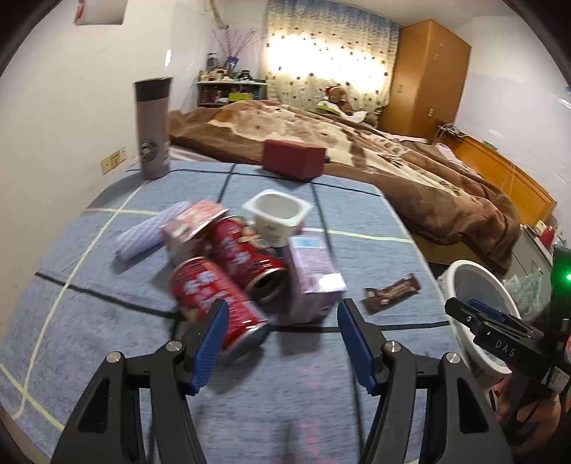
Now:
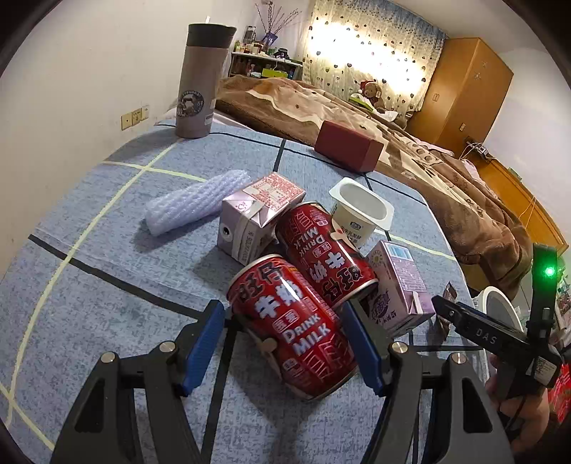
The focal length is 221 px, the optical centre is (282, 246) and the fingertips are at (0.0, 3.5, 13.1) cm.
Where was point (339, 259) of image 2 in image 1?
[246, 256]
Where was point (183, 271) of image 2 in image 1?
[145, 282]
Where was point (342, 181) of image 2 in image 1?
[261, 194]
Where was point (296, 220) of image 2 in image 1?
[216, 232]
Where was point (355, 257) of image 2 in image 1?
[261, 253]
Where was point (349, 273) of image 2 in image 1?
[253, 265]
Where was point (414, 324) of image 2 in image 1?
[327, 304]
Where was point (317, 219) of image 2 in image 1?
[231, 229]
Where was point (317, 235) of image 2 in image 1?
[229, 241]
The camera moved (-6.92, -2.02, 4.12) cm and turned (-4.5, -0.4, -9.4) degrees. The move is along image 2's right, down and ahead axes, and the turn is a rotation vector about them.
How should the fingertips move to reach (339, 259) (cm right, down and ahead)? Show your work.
In image 1: (246, 256)
Lens distortion: small
Corrected for the turn = (246, 256) rotated by (4.5, 0.4, 9.4) degrees = (248, 233)
Parallax in x = 248 - 339 = -91 px
Pixels from centre = 248 - 282 = -34 px
Depth = (focal length * move right - pixels from centre * move ahead) / parallax = (221 * (-6.92) - (-34) * 4.12) / (-91) = (-1529.32 - (-140.08)) / (-91) = -1389.24 / (-91) = 15.3 cm
Right of the camera = (x - centre x) * depth / focal length = (339 - 282) * 15.3 / 221 = 3.9 cm
Down from the camera = (y - centre y) * depth / focal length = (259 - 246) * 15.3 / 221 = 0.9 cm
Offset = (right, down, depth) - fingertips = (3.9, 0.9, 15.3) - (0.0, 3.5, 13.1) = (3.9, -2.6, 2.2) cm
Between the fingers? no
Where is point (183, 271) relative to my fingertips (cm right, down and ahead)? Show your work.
In image 1: (145, 282)
Lens distortion: too large to triangulate
Depth by eye: about 15.8 cm
Right of the camera: about -7.7 cm
Down from the camera: about 1.9 cm
Offset = (right, down, depth) - fingertips = (-7.7, 1.9, 15.8) - (0.0, 3.5, 13.1) = (-7.7, -1.6, 2.7) cm
Between the fingers? no
